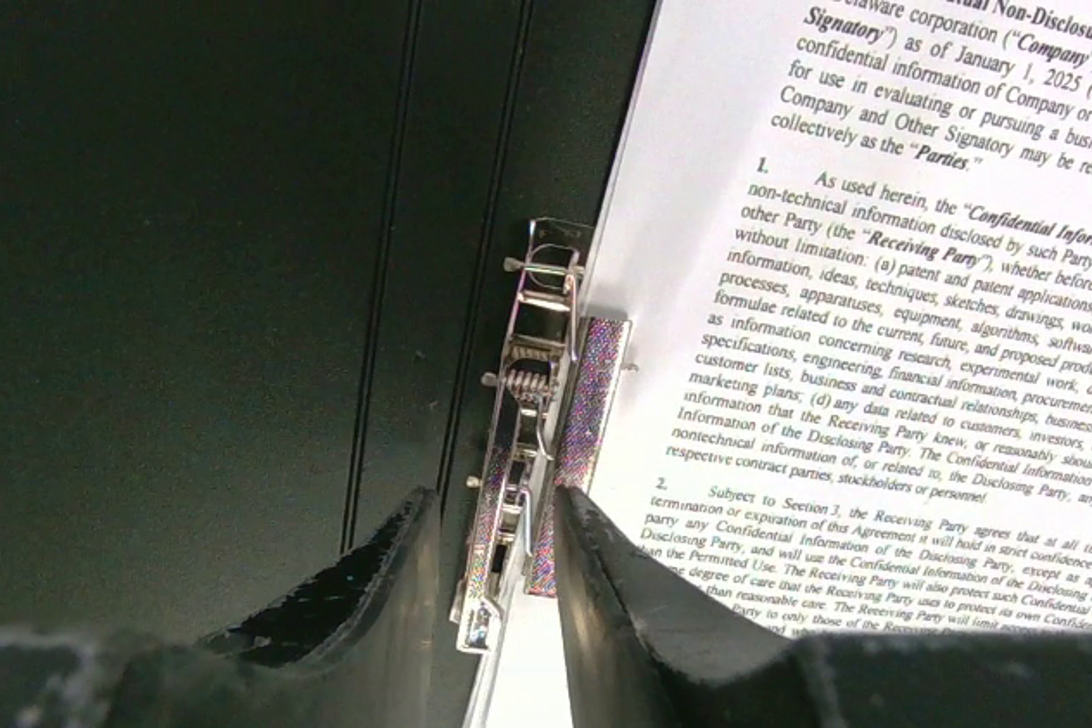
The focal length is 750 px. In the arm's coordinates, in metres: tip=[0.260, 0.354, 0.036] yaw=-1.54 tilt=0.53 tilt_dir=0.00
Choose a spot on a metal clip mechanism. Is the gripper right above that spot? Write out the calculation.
Metal clip mechanism: pixel (539, 355)
Spot straight below the gripper: (495, 463)
Offset right in the image: about 0.010 m
Offset up in the image: about 0.025 m
Image right, in the arm's axes = (cos(yaw), sin(yaw)) = (cos(-1.54), sin(-1.54)) = (0.031, -1.000)
Image up, in the arm's axes = (-sin(yaw), cos(yaw)) = (1.000, 0.031)
Move = offset right * image right + offset up * image up = 0.010 * (0.031, -1.000) + 0.025 * (1.000, 0.031) = (0.025, -0.009) m
New position = tip + move = (0.260, 0.354) + (0.025, -0.009) = (0.285, 0.345) m
Distance to move = sqrt(0.025^2 + (-0.009)^2) = 0.027 m
Lined up (within 0.02 m)? 0.027 >= 0.02, so no
